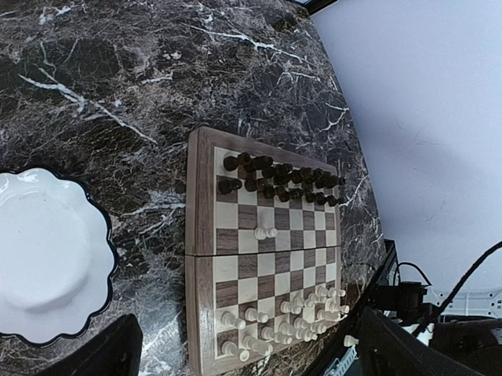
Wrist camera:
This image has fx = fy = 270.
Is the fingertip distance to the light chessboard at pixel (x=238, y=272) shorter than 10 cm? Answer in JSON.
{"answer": false}
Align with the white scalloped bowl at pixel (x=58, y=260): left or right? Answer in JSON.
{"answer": "left"}
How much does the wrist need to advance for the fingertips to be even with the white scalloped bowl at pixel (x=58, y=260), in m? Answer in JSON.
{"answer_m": 0.09}
